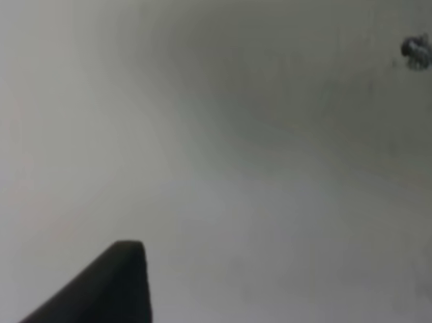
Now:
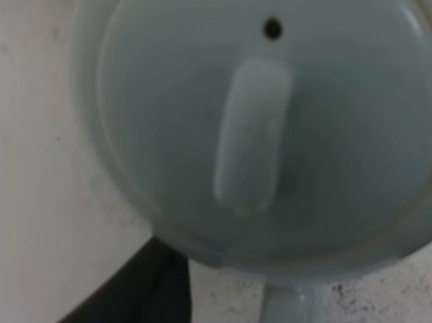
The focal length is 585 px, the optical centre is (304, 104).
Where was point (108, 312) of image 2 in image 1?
on the gripper
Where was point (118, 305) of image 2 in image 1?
on the gripper
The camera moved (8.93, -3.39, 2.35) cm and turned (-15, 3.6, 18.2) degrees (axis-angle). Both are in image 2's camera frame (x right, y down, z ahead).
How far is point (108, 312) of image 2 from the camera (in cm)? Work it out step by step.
In image 1: it moves with the camera, so can't triangulate
Depth by eye ≈ 8.7 cm
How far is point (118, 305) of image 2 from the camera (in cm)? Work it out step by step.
In image 1: it moves with the camera, so can't triangulate
Depth by eye ≈ 8.9 cm
